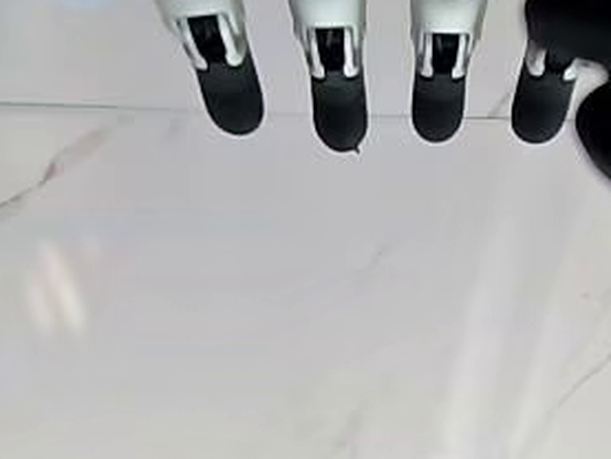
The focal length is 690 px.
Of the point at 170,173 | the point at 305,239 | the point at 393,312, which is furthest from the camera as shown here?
the point at 393,312

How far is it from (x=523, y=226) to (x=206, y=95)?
0.61m

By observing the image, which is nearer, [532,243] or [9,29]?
[9,29]

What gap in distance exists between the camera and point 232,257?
0.58m

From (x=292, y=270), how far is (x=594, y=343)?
48.3 centimetres

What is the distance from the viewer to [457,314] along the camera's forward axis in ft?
2.38

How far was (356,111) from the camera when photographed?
181mm

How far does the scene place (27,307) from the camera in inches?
20.76

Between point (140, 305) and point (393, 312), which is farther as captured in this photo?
point (393, 312)

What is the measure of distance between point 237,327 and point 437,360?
249 millimetres

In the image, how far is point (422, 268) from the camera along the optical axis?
2.219 ft

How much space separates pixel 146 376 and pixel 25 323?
0.340 ft

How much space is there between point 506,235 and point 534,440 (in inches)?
13.95

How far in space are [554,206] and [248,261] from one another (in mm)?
351

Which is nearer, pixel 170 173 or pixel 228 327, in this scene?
pixel 170 173

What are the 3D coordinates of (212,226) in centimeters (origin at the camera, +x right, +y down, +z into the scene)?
(-7.0, -0.1, 56.1)

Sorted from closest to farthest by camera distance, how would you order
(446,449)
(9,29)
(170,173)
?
(9,29)
(170,173)
(446,449)

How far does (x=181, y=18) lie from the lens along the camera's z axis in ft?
0.46

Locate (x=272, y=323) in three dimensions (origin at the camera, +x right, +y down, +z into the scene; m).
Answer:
(-0.028, 0.084, 0.622)

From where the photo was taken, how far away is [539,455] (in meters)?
0.91

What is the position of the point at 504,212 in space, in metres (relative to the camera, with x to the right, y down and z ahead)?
(0.205, -0.018, 0.693)

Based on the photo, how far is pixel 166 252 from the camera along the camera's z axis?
1.820ft

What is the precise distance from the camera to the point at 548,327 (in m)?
0.80
